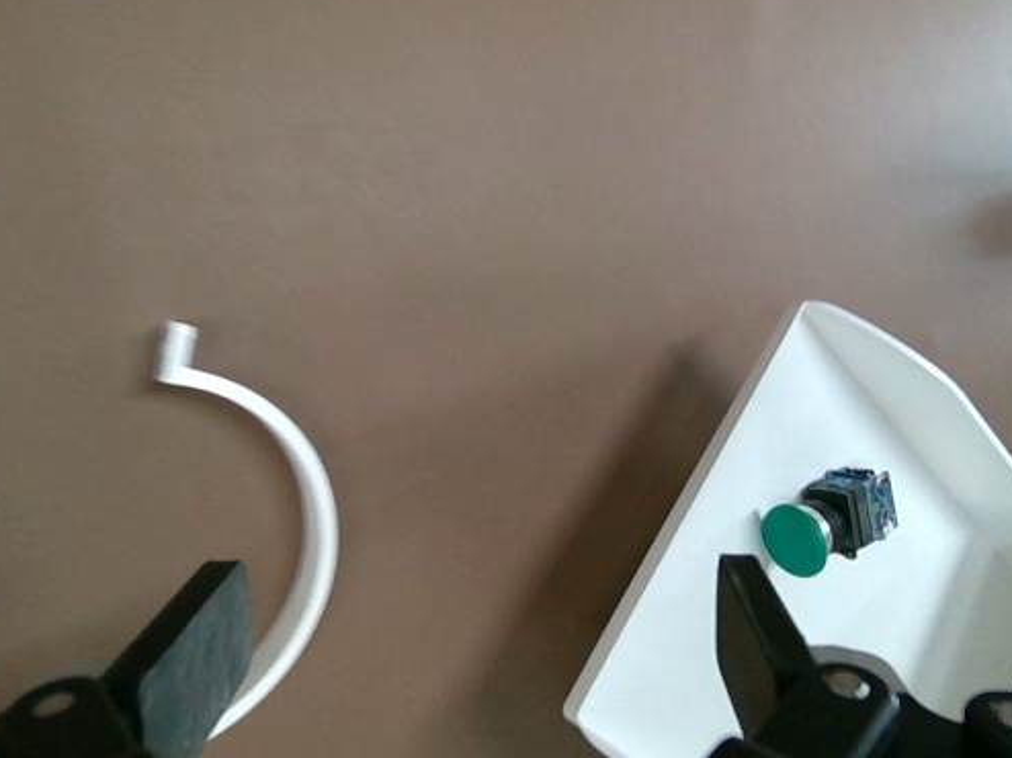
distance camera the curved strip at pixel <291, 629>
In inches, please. 14 in.
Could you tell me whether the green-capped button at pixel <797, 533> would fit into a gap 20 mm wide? No.
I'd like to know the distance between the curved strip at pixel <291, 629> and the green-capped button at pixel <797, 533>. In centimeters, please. 25 cm.
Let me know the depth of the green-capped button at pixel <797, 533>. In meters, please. 0.40 m.
